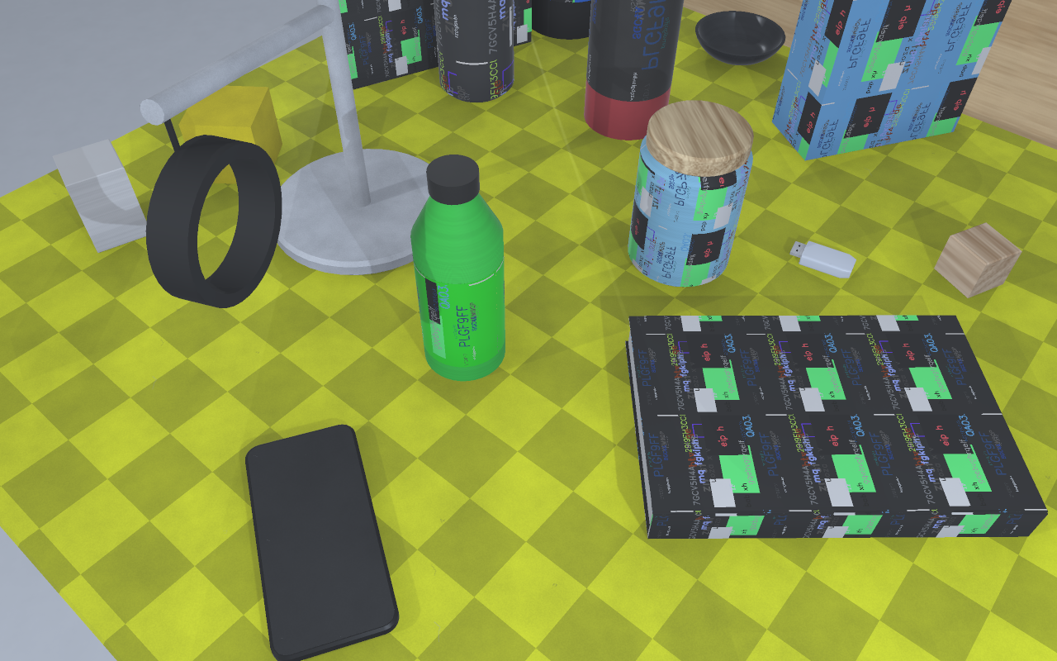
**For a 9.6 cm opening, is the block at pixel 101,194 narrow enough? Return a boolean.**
true

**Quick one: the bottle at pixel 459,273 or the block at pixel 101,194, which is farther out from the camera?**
block

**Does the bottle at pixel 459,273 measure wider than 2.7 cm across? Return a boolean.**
true

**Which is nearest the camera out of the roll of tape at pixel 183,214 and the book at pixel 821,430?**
roll of tape

